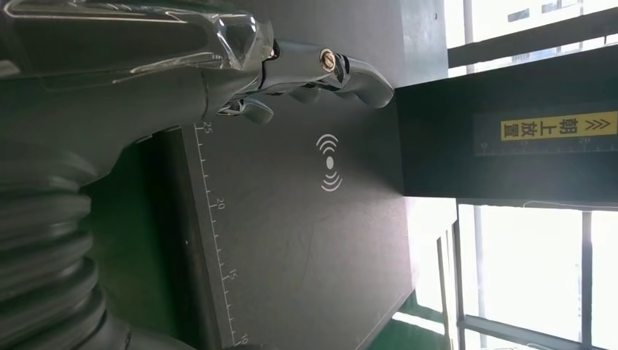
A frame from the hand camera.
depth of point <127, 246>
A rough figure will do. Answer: About 17 centimetres
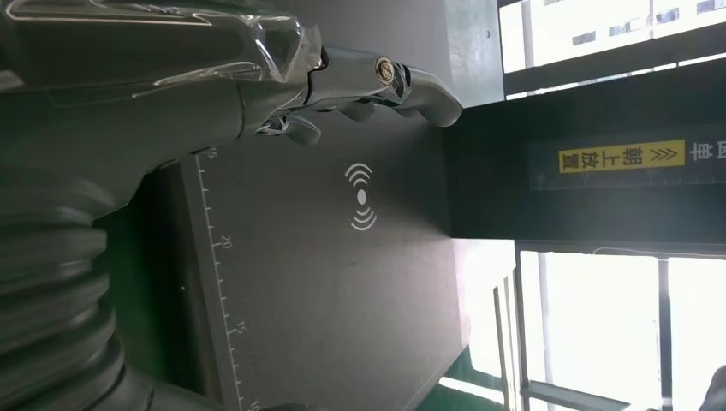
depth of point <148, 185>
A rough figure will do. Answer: About 17 centimetres
